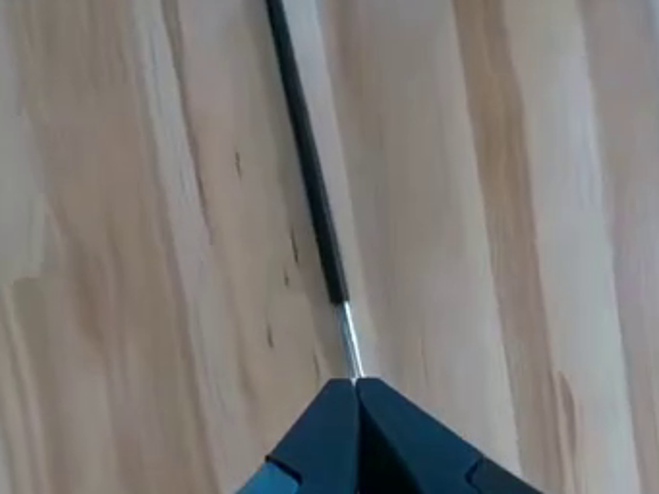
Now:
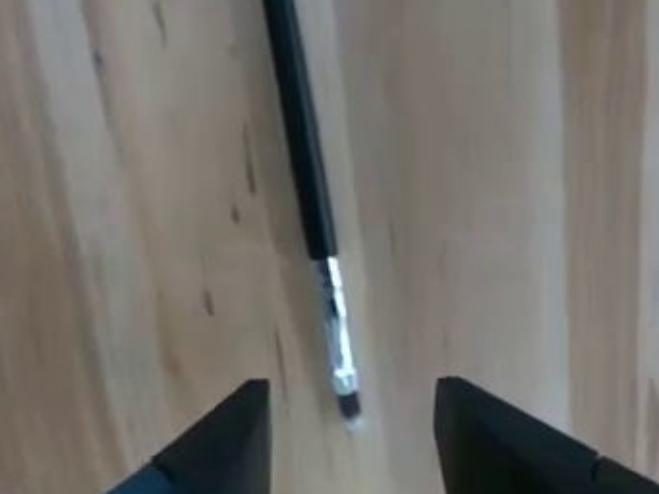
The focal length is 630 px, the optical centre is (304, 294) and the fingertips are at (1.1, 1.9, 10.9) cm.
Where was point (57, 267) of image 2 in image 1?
[170, 316]
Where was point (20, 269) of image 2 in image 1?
[146, 318]
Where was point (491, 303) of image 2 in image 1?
[451, 326]
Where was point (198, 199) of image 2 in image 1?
[262, 269]
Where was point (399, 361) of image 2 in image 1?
[394, 369]
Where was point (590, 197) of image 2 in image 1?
[505, 250]
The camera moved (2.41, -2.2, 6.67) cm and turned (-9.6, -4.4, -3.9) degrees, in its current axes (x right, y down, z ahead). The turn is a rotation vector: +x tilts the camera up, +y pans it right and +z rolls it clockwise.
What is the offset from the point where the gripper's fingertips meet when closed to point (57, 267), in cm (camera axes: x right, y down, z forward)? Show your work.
Same point in image 1: (170, 316)
Lens distortion: small
With the camera's turn undone = (170, 316) rotated by (9.6, 4.4, 3.9) degrees = (221, 203)
Parallax in x = 221 - 57 = 164 px
Pixels from centre = 221 - 304 = -83 px
Depth = (focal length · move right - pixels from centre · move ahead) / parallax = (630 · 2.41 - (-83) · 6.67) / 164 = (1518.3 - (-553.61)) / 164 = 2071.91 / 164 = 12.6 cm
Right of the camera = (x - centre x) · depth / focal length = (57 - 304) · 12.6 / 630 = -4.9 cm
Down from the camera = (y - centre y) · depth / focal length = (267 - 294) · 12.6 / 630 = -0.5 cm
Offset = (right, down, depth) - fingertips = (-4.9, -0.5, 12.6) - (1.1, 1.9, 10.9) = (-6.0, -2.4, 1.7) cm
Would the fingertips close on that exact spot? no
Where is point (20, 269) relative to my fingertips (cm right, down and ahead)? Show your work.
Same point in image 1: (146, 318)
Lens distortion: small
With the camera's turn undone = (146, 318) rotated by (9.6, 4.4, 3.9) degrees = (198, 203)
Parallax in x = 198 - 20 = 178 px
Pixels from centre = 198 - 304 = -106 px
Depth = (focal length · move right - pixels from centre · move ahead) / parallax = (630 · 2.41 - (-106) · 6.67) / 178 = (1518.3 - (-707.02)) / 178 = 2225.32 / 178 = 12.5 cm
Right of the camera = (x - centre x) · depth / focal length = (20 - 304) · 12.5 / 630 = -5.6 cm
Down from the camera = (y - centre y) · depth / focal length = (269 - 294) · 12.5 / 630 = -0.5 cm
Offset = (right, down, depth) - fingertips = (-5.6, -0.5, 12.5) - (1.1, 1.9, 10.9) = (-6.7, -2.4, 1.6) cm
Would the fingertips close on that exact spot? no
